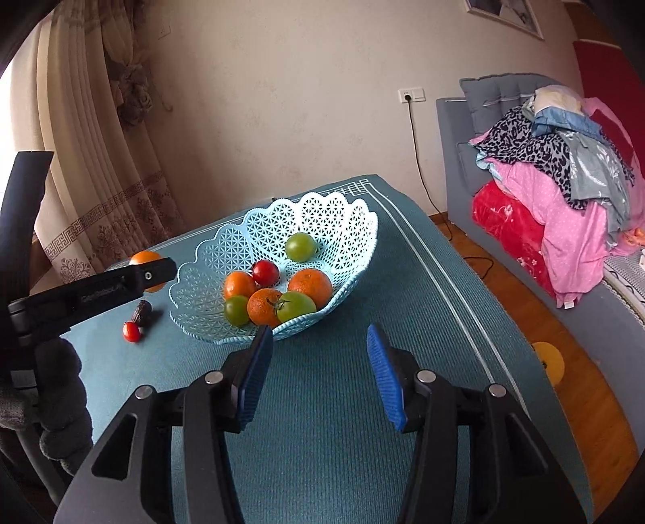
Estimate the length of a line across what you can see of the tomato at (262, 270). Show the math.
Actual size ≈ 3.0 cm
Edge pixels: (255, 263), (275, 283)
Size in the image = √((275 − 255)² + (283 − 263)²) = 28 px
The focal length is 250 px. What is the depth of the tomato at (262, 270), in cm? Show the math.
Depth = focal length × actual size ÷ size in the image = 250 × 3.0 ÷ 28 = 26.8 cm
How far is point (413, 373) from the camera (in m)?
0.078
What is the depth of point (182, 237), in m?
0.516
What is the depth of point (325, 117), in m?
1.205
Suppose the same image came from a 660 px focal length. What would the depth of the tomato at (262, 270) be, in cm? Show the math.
Depth = focal length × actual size ÷ size in the image = 660 × 3.0 ÷ 28 = 70.7 cm
